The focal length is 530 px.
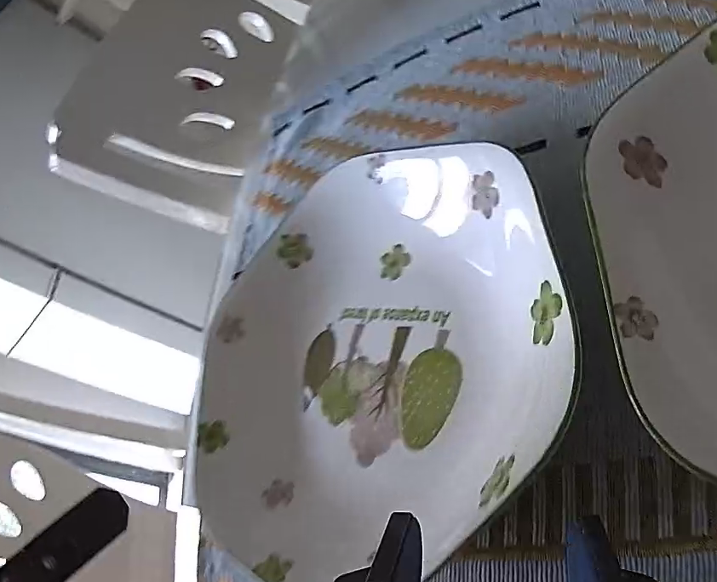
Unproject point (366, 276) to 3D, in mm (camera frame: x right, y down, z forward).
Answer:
(4, -7, 247)

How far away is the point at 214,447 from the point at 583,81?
0.246 meters

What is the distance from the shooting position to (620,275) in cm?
13.3

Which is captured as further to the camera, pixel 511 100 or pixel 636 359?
pixel 511 100

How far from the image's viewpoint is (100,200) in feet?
3.016

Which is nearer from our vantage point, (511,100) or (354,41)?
(511,100)

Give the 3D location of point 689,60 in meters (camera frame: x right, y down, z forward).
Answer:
(0.108, -0.090, 0.148)

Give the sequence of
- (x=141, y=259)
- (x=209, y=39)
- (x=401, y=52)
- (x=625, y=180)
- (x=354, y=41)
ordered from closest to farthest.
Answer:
(x=625, y=180), (x=401, y=52), (x=354, y=41), (x=209, y=39), (x=141, y=259)

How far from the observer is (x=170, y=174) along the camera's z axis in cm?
45.4

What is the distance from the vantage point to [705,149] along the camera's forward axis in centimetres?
14.7

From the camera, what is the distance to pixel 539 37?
258 millimetres

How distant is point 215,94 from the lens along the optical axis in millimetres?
513

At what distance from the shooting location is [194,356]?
1.008 meters

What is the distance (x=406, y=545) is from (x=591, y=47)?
24.5cm

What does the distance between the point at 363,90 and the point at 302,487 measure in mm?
262

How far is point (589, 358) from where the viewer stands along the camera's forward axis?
0.536 ft

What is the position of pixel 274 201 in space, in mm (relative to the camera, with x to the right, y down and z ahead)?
(-59, -63, 358)

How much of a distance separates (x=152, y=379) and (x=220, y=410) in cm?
81.4

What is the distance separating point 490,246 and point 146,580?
25.08 inches

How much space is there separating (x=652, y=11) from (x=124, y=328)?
925 millimetres

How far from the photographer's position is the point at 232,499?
0.724 ft

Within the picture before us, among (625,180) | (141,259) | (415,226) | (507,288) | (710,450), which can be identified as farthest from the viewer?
(141,259)

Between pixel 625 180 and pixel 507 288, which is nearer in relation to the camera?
pixel 625 180
